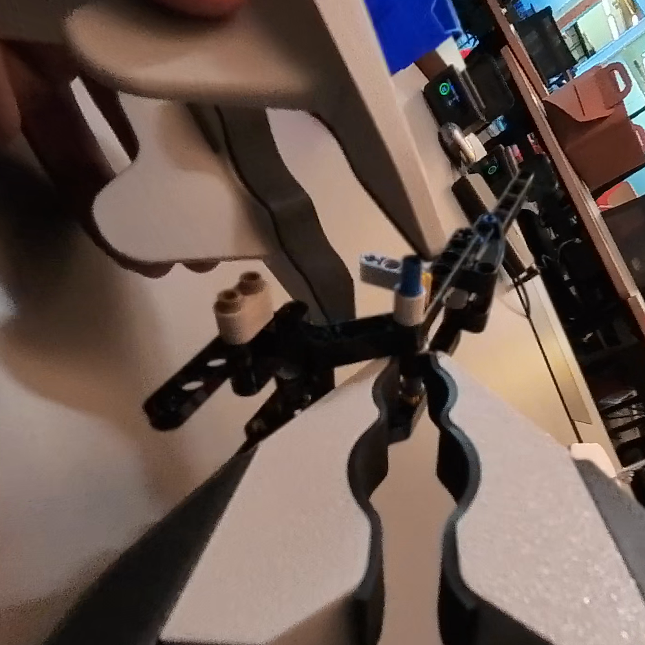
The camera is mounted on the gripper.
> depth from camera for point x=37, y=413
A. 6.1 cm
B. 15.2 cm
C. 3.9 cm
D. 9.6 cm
B
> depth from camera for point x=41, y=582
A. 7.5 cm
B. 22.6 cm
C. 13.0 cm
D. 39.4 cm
C
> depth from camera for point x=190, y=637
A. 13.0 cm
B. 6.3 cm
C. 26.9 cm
B
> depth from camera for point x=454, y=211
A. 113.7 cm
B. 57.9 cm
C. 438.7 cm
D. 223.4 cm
B
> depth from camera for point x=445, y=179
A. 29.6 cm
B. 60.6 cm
B
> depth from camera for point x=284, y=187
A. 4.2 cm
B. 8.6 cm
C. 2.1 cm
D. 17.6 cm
D
